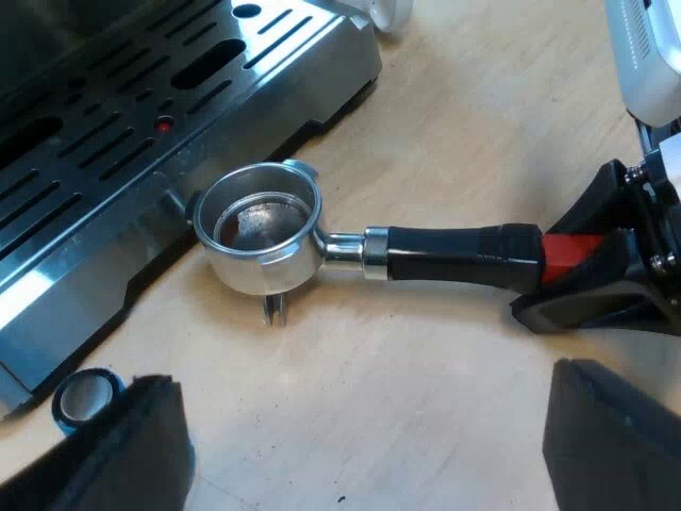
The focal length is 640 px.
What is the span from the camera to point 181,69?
0.377 metres

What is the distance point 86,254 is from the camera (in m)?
0.296

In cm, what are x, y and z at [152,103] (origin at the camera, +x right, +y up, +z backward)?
(-10.8, 9.2, -35.8)

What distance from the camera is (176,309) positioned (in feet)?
1.113

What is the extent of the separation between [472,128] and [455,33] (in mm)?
113

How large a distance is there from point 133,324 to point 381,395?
133 millimetres

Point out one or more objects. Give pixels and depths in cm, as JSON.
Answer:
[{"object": "slotted steel espresso machine", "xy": [129, 117], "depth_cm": 35.0}, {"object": "pale wood-grain table", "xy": [447, 148], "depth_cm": 41.6}, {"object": "pale wooden bench", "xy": [458, 182], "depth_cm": 39.7}, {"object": "metal holder", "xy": [258, 240], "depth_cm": 31.0}]

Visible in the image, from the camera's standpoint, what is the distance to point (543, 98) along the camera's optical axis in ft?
1.468

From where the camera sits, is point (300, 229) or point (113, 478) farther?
point (300, 229)

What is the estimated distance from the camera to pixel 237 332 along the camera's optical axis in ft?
1.081

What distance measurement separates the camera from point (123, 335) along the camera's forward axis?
1.081 feet

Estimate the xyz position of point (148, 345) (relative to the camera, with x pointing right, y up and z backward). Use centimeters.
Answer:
(-10.1, -3.7, -32.6)

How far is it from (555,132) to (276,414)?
0.861ft

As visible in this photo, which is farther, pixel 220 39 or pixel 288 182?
pixel 220 39

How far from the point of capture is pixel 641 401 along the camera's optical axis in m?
0.096

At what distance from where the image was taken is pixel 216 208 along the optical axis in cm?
31.5

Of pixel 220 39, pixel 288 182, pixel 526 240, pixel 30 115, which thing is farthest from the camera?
pixel 220 39

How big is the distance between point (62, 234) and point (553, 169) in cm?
28.3
